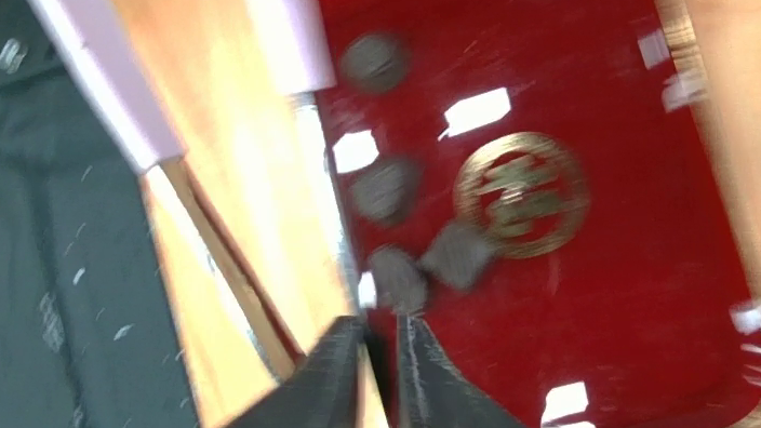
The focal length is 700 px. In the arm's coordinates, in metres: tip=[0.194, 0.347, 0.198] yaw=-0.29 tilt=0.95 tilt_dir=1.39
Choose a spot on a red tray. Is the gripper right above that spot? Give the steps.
Red tray: pixel (611, 331)
Where the gripper would land: (438, 309)
Error right in the picture ≈ 0.076 m
Error up in the picture ≈ -0.010 m
Picture right, in the arm's axes = (cos(yaw), sin(yaw)) = (cos(-0.29), sin(-0.29)) = (0.958, -0.286)
Picture up, in the arm's axes = (-sin(yaw), cos(yaw)) = (0.286, 0.958)
Move = error right × picture right + error up × picture up = 0.076 × (0.958, -0.286) + (-0.010) × (0.286, 0.958) = (0.070, -0.031) m
Target = tip + move = (0.194, 0.347) + (0.070, -0.031) = (0.264, 0.316) m
Distance to move = √(0.070² + (-0.031)²) = 0.077 m
Lined up (within 0.02 m)? 0.077 ≥ 0.02, so no
